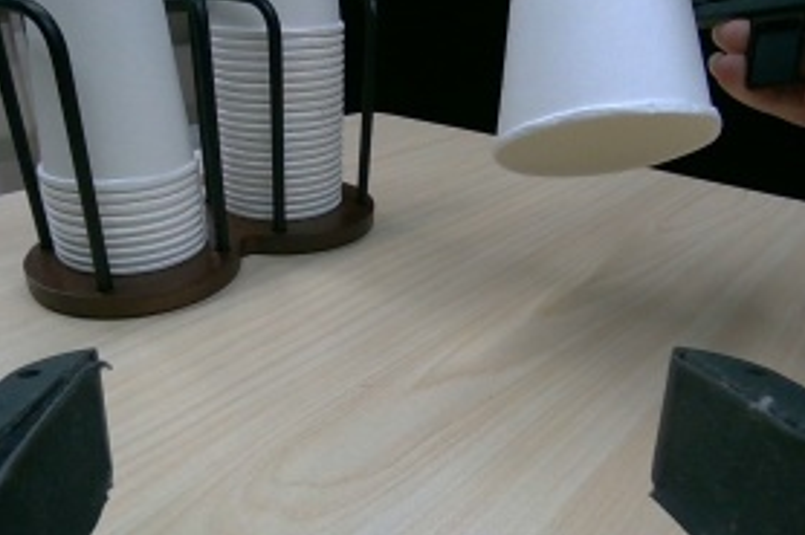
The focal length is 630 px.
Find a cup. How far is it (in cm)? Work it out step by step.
Position in the image: (606, 108)
Edge pixels: (505, 79), (705, 79)
Size in the image = 705 - 505 = 200 px
Actual size ≈ 6.6 cm
Depth = focal length * actual size / size in the image = 630 * 6.6 / 200 = 20.8 cm
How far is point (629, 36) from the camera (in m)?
0.21
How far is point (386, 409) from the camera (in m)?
0.23
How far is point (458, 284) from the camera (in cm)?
31.6
